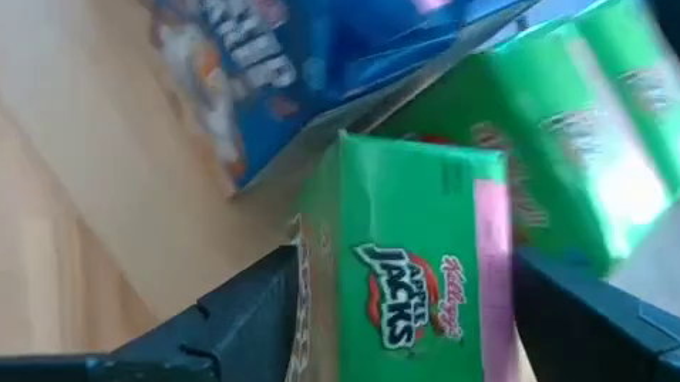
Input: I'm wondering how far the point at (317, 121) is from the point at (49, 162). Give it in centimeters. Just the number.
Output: 12.2
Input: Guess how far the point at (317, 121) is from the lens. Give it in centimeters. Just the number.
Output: 12.1
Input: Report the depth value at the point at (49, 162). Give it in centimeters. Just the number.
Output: 18.2
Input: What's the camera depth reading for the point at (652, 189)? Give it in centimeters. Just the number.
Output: 13.4
